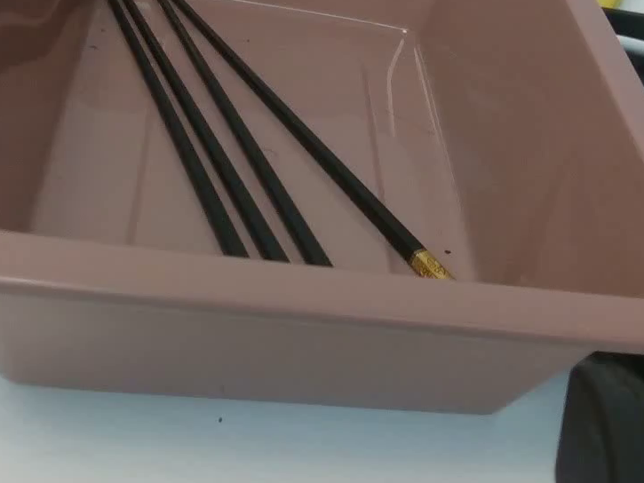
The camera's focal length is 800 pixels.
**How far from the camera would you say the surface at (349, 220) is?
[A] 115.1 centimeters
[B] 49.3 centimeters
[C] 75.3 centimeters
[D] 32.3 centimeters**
[D]

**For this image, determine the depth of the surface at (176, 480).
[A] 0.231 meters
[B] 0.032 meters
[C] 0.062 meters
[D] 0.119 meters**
[A]

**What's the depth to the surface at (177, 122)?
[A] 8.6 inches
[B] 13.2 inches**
[B]

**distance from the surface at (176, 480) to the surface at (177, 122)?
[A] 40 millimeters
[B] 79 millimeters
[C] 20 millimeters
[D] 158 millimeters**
[D]

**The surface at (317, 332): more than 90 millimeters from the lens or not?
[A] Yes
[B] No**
[A]

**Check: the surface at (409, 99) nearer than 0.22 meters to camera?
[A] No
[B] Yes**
[A]

